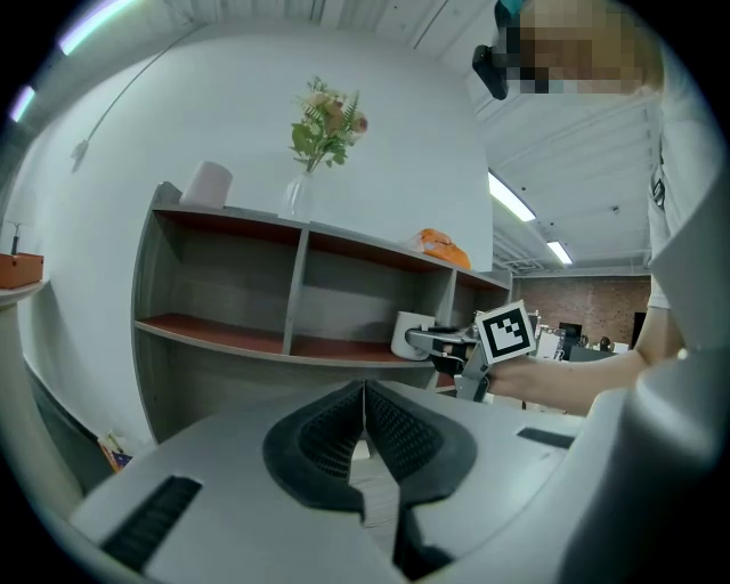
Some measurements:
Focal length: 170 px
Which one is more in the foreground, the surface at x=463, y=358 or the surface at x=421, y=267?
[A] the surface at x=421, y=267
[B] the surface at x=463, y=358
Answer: B
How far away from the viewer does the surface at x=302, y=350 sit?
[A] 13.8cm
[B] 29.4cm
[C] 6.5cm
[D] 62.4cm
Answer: B
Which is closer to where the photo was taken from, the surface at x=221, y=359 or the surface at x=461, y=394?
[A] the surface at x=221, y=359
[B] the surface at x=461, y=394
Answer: B
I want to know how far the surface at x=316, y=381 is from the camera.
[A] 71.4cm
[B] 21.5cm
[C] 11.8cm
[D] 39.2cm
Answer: D
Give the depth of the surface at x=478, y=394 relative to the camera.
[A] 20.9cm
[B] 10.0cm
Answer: A
